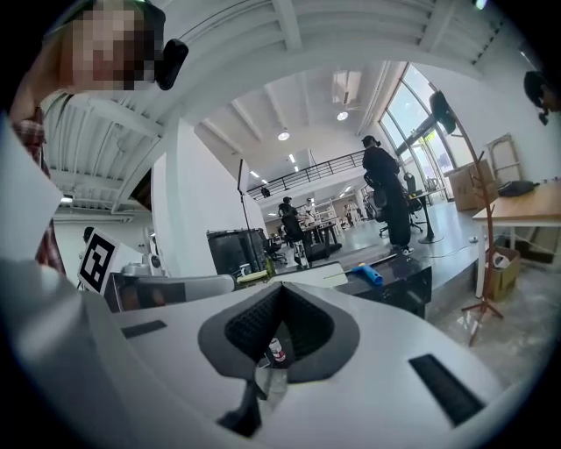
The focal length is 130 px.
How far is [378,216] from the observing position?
9.248ft

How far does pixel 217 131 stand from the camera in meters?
5.03

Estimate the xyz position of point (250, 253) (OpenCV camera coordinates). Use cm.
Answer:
(-57.4, 56.6, 231.1)

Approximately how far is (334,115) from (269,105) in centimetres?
297.0

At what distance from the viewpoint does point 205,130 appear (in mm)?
4799

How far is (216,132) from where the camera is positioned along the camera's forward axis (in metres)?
5.06

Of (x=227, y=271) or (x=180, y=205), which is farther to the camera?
(x=227, y=271)

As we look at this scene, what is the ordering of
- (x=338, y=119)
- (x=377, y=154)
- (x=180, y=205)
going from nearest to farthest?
(x=180, y=205), (x=377, y=154), (x=338, y=119)

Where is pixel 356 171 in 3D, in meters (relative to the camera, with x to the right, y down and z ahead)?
(3.517, -2.379, 5.603)

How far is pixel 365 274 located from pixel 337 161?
274.48 inches

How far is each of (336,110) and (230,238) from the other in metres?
6.67

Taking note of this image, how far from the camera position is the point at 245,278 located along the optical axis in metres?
0.87

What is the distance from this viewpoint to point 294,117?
5.21 meters

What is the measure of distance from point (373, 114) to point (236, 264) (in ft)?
22.90

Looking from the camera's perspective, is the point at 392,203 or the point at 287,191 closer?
the point at 392,203

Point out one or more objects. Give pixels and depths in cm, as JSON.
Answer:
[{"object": "squeegee", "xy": [370, 275], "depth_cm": 40.2}]

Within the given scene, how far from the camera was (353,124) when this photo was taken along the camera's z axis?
17.079 ft

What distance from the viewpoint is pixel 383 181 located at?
1402mm
